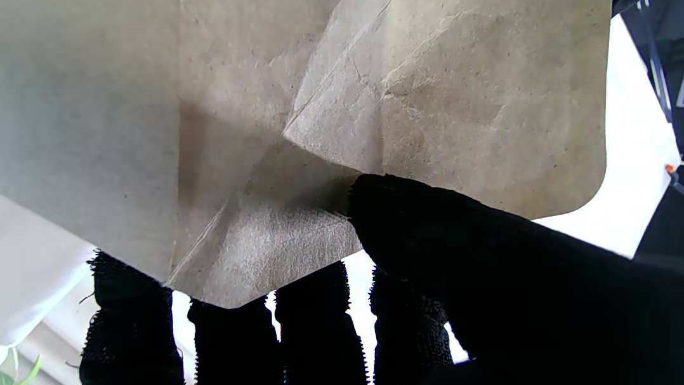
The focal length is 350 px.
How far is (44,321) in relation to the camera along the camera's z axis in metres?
0.37

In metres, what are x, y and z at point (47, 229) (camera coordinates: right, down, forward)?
(-0.330, 0.041, 0.365)

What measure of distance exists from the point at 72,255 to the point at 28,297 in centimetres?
6.1

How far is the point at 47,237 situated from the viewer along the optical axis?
0.37 meters

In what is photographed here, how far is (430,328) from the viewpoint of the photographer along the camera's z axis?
4.37 inches

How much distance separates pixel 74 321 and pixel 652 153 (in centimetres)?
137.9

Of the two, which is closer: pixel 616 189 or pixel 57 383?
pixel 57 383

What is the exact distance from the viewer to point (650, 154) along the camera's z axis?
1016 millimetres

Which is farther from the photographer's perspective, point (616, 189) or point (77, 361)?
point (616, 189)

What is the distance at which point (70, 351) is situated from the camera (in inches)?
15.22

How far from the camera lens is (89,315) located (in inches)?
15.50

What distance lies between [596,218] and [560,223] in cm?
16.3

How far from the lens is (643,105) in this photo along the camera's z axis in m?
0.98

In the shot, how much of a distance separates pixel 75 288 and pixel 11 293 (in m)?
0.06

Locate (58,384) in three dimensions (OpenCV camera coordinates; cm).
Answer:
(-33.3, 22.6, 38.3)

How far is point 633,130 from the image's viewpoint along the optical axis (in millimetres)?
943

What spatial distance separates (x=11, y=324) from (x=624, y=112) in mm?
1259

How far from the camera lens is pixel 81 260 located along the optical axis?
0.38 metres

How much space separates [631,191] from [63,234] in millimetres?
1215

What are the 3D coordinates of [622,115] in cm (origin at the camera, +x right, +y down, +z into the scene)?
(70.2, -19.4, 90.8)
